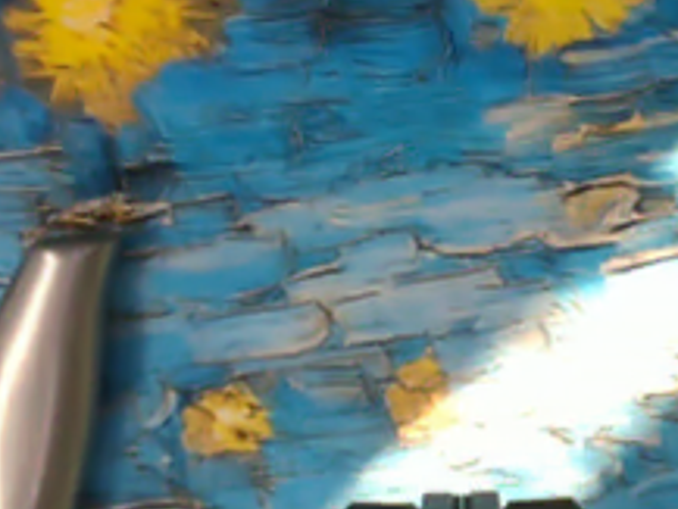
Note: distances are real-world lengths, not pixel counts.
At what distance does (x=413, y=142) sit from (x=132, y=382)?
0.102 metres

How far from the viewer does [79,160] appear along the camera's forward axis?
0.393 meters

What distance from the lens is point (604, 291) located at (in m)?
0.387

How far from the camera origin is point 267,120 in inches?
15.24

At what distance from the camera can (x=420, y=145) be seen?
38.5cm

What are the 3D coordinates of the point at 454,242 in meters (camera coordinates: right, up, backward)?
(0.032, 0.003, -0.390)

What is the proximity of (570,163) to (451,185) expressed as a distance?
0.033m

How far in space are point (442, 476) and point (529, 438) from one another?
0.027 meters

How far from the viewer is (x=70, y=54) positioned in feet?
1.273

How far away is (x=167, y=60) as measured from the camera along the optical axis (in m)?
0.387

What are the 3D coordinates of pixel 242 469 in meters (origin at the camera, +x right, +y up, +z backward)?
(-0.026, -0.059, -0.405)

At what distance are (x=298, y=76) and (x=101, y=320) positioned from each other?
8.4 centimetres

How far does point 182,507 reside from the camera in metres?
0.408

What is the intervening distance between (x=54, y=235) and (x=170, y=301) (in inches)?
1.42

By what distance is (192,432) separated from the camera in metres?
0.404

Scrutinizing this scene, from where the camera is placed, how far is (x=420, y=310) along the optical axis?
393 mm

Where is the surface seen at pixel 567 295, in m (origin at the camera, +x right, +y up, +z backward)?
(0.063, -0.011, -0.388)

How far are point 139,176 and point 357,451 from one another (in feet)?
0.318
